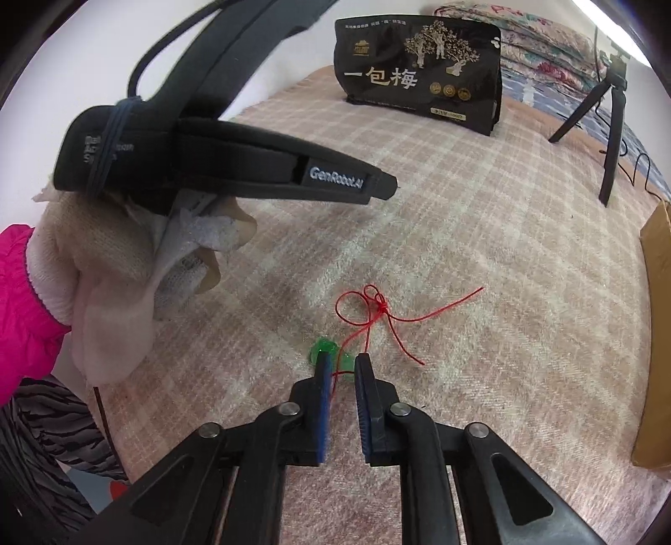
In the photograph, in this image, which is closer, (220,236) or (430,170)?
(220,236)

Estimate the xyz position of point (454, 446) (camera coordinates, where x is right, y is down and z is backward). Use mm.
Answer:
(35, 47, -62)

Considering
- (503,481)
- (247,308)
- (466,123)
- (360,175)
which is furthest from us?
(466,123)

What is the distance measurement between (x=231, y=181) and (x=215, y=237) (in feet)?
0.13

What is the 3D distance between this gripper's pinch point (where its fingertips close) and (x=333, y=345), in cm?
1.5

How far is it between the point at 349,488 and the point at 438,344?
90mm

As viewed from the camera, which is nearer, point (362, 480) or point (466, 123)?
point (362, 480)

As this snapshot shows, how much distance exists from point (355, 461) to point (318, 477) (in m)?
0.02

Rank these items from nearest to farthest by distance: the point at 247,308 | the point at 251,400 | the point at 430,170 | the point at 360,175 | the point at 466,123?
the point at 360,175 < the point at 251,400 < the point at 247,308 < the point at 430,170 < the point at 466,123

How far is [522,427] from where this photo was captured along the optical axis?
0.315ft

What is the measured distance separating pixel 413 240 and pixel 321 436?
138mm

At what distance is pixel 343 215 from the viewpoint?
0.623ft

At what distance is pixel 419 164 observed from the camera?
211mm

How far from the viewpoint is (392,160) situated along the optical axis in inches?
8.61

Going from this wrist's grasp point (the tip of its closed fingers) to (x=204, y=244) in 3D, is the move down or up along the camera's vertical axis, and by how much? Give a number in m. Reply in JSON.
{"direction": "up", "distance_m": 0.054}

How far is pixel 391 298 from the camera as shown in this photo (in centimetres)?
14.9

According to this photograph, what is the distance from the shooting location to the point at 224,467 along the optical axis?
0.184ft

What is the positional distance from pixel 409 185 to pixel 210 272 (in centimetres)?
16.9

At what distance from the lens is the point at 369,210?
18.8cm

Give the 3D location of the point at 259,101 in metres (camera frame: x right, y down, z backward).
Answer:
(-0.158, -0.384, -0.400)

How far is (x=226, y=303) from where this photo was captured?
0.17 m

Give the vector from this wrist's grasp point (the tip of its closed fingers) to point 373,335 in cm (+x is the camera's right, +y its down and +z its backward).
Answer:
(1.9, -1.2, -1.1)

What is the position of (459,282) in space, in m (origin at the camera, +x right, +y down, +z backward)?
(0.074, -0.006, -0.145)

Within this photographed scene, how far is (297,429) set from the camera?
7.0cm

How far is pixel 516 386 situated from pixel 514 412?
15 mm

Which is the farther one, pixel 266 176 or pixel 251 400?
pixel 251 400

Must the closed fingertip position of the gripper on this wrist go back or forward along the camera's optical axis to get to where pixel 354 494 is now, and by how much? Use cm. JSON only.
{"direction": "back", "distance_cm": 3.1}
